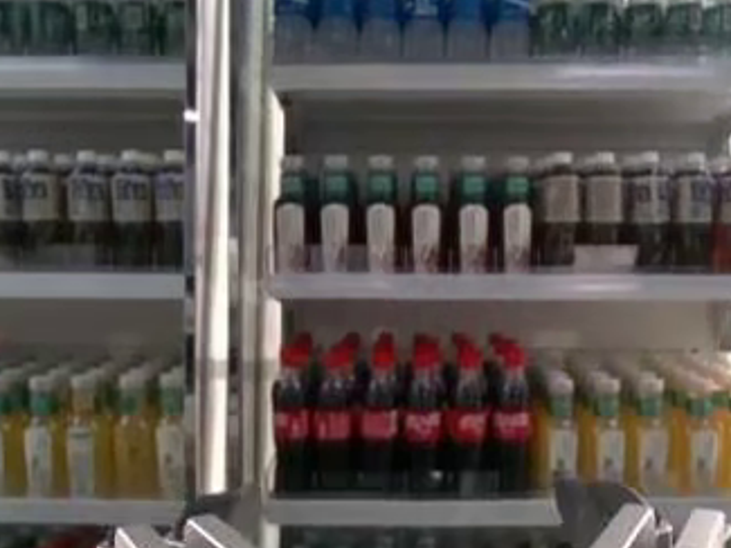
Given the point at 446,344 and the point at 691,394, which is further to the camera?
the point at 446,344

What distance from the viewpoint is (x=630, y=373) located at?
4.044 ft

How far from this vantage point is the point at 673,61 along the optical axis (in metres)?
1.265

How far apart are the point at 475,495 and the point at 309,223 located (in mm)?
520

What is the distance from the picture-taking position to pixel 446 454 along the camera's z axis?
3.892ft

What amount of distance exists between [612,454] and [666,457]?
91mm

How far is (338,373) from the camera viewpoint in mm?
1202

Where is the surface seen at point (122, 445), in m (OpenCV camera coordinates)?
(-0.394, 0.281, 1.209)

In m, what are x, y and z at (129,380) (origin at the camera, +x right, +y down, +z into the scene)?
(-0.384, 0.176, 1.222)

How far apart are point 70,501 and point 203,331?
378mm

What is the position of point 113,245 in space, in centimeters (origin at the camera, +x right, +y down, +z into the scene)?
(-42.4, -4.5, 128.2)

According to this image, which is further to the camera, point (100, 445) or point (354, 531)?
point (354, 531)

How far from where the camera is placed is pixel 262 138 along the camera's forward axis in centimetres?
121.5

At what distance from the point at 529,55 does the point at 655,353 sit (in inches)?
24.05

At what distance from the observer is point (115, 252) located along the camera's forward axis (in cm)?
128.3

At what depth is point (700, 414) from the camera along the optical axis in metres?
1.148

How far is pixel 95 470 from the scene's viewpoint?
120.0 centimetres

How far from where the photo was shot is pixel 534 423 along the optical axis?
1.187 meters

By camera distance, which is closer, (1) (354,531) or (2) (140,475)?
(2) (140,475)

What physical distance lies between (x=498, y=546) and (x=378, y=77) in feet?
2.801

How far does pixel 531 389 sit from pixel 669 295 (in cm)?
27.2
